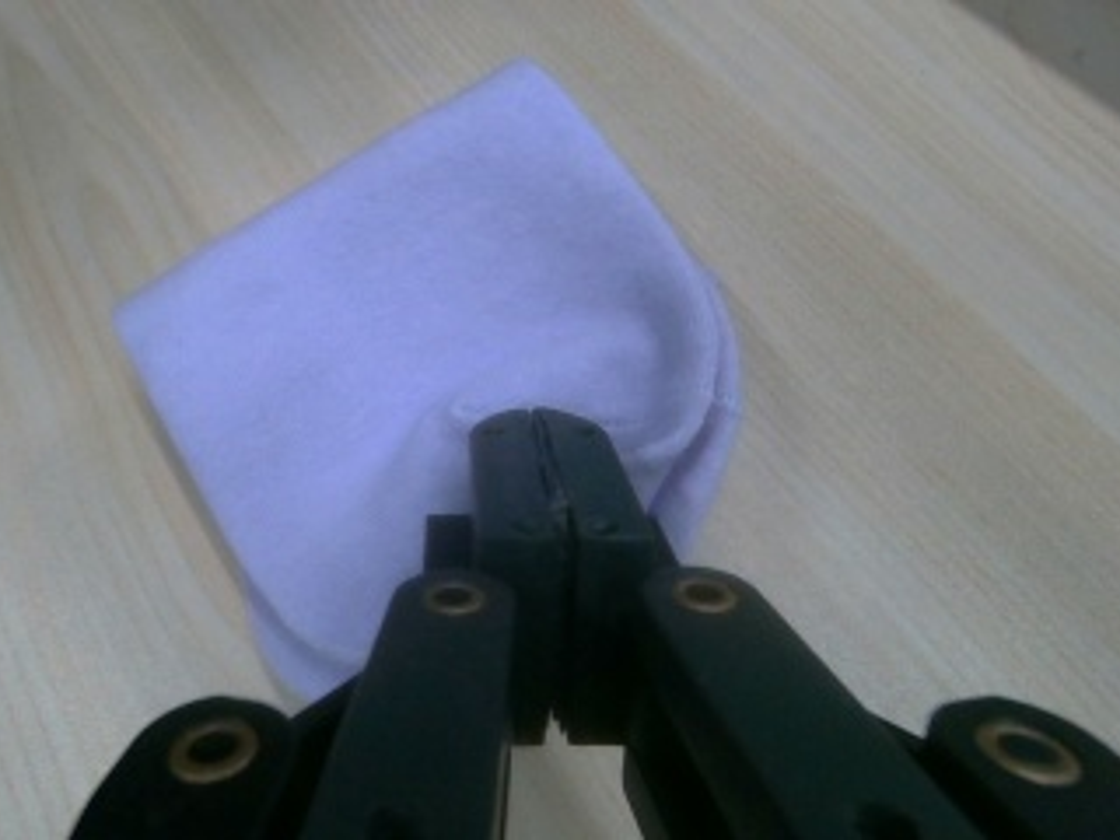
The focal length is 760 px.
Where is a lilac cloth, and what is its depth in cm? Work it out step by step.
Pixel: (421, 351)
Edge pixels: (196, 488), (697, 262)
Span in the image = sqrt((697 - 196)**2 + (488 - 262)**2) = 550 px
Real span ~ 7.7 cm
Distance from the camera = focal length * real span / span in the image = 760 * 7.7 / 550 = 10.6 cm
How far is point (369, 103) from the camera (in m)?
0.168
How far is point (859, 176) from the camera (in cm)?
15.0
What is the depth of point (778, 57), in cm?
16.2
